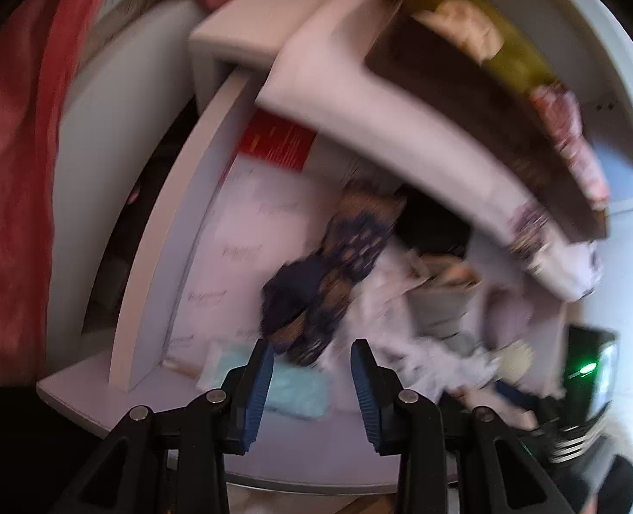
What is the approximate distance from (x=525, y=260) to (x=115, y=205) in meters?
0.401

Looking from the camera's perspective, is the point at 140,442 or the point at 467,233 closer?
the point at 140,442

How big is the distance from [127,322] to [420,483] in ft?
0.622

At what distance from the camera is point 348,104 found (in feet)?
0.508

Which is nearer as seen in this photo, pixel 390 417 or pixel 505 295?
pixel 390 417

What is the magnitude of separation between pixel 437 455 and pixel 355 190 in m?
0.192

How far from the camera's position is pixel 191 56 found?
175 mm

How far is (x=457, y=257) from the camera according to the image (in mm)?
263

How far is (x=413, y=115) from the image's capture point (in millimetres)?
166

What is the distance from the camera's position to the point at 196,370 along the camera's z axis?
9.04 inches

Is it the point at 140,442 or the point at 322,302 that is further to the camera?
the point at 322,302

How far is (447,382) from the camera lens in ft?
0.758

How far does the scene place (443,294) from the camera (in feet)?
0.822

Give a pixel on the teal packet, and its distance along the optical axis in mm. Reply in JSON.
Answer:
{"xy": [292, 390], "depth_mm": 217}

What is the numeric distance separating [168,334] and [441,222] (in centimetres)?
31.2

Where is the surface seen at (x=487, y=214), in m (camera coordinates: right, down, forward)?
(0.148, -0.039, 0.193)

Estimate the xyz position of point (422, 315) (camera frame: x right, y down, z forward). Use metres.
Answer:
(0.116, 0.063, 0.267)

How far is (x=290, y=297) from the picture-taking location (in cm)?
21.1
